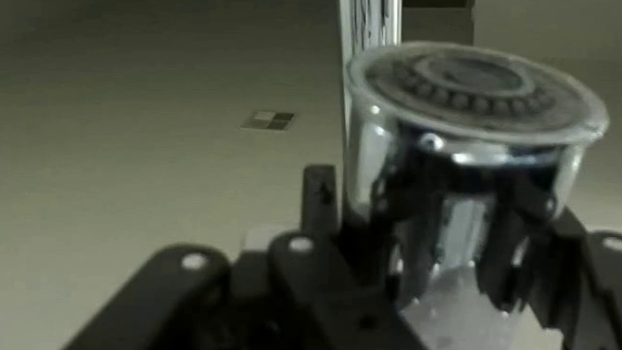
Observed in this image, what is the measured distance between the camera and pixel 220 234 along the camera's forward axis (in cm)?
333.6

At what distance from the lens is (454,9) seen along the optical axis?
7238 mm

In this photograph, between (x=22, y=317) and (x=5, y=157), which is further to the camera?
(x=5, y=157)

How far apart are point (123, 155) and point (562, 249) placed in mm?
4189

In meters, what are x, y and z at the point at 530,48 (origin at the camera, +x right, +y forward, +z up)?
(1.633, 5.206, 0.945)

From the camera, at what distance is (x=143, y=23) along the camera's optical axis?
6750 millimetres

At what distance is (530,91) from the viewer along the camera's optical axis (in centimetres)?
14.1

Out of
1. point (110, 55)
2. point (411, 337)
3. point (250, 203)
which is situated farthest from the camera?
point (110, 55)

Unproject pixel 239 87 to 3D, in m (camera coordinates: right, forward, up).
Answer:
(-0.528, 5.065, 0.642)

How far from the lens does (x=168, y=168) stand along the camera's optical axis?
3983 millimetres

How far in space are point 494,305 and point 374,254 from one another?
0.026 metres

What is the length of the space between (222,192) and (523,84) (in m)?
3.609

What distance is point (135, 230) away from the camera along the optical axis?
11.202 ft

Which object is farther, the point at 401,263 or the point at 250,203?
the point at 250,203

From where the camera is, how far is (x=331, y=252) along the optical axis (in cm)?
12.5

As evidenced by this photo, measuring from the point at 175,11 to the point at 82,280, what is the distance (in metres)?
4.538

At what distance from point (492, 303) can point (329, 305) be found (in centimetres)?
5.2

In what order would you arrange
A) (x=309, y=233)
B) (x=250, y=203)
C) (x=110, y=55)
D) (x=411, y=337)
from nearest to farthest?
1. (x=411, y=337)
2. (x=309, y=233)
3. (x=250, y=203)
4. (x=110, y=55)

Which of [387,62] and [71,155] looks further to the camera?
[71,155]

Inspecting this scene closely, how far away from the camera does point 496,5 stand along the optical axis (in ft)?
16.849

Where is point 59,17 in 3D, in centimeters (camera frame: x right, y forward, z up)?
(-263.0, 710.7, 164.5)

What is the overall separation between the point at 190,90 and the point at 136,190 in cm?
148.4

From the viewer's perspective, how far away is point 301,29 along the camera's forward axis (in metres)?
6.255
